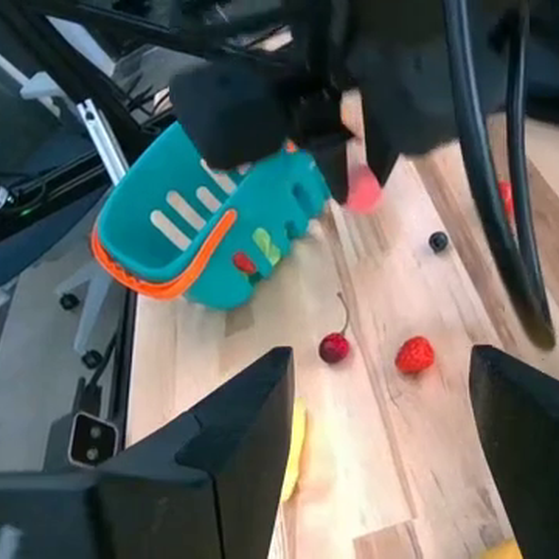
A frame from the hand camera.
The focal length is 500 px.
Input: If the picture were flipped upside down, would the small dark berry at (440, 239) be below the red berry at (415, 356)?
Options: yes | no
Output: yes
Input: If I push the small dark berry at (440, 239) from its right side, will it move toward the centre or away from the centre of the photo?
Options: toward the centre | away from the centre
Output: toward the centre
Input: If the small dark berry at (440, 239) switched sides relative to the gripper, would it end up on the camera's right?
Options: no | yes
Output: no
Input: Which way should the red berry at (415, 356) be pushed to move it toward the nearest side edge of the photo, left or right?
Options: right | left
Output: right
